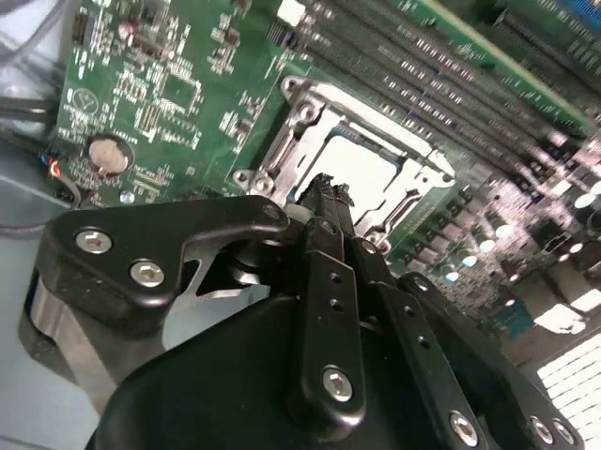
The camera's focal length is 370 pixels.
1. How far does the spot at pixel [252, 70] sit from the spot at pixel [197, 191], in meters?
Roughly 0.074 meters in a straight line.
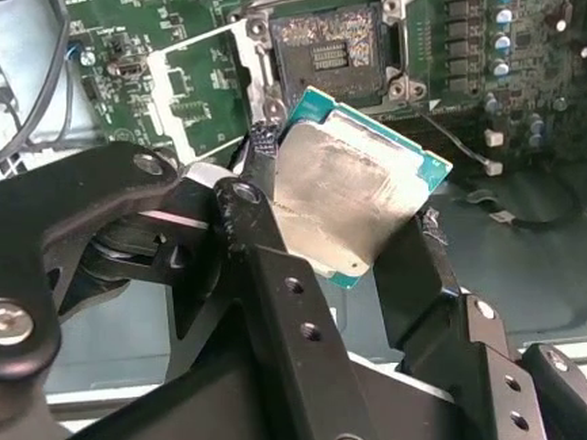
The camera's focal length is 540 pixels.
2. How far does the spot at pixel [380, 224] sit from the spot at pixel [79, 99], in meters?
Roughly 0.252 meters in a straight line.
